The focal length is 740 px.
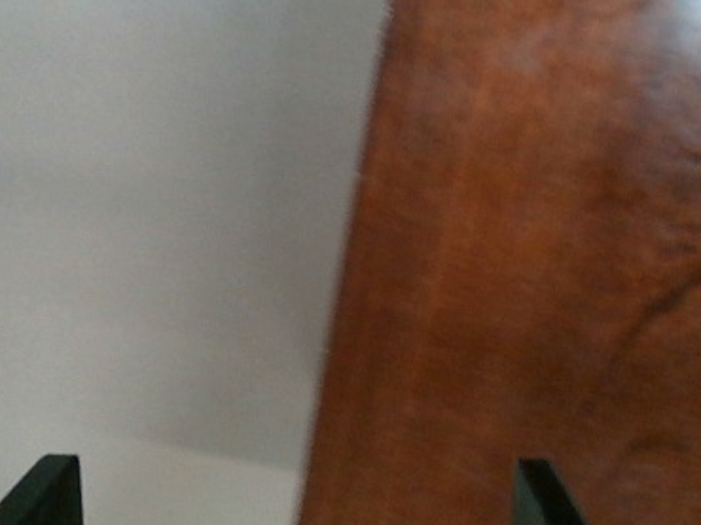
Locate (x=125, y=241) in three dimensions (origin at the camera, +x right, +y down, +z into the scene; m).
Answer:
(-0.168, -0.016, 0.548)

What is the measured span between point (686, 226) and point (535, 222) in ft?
0.199

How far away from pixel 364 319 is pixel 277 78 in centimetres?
24.1

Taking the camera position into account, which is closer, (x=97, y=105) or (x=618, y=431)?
(x=618, y=431)

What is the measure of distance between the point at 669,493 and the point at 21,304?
1.544 feet

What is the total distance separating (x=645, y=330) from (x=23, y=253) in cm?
44.9

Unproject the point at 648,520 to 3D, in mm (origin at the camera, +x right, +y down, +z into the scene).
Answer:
(136, 117, 342)

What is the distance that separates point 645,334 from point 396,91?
147 mm

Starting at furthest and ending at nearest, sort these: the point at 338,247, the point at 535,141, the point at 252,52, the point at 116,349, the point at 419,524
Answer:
1. the point at 116,349
2. the point at 338,247
3. the point at 252,52
4. the point at 419,524
5. the point at 535,141

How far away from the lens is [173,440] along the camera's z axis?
601 mm

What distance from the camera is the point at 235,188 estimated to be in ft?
1.733

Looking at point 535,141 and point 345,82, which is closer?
point 535,141

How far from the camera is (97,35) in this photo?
0.501 m

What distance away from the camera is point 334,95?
50.1 centimetres

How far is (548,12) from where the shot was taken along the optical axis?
0.275m

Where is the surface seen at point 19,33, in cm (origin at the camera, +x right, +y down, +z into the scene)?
(-23.3, -16.2, 50.4)

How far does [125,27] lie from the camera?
0.497 meters

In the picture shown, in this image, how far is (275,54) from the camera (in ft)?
1.624

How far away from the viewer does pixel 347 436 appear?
340 mm

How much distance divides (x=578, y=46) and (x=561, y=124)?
0.099ft

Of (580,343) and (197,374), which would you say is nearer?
(580,343)

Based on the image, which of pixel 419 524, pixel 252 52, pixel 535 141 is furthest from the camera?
pixel 252 52

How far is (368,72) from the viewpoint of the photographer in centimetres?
49.4
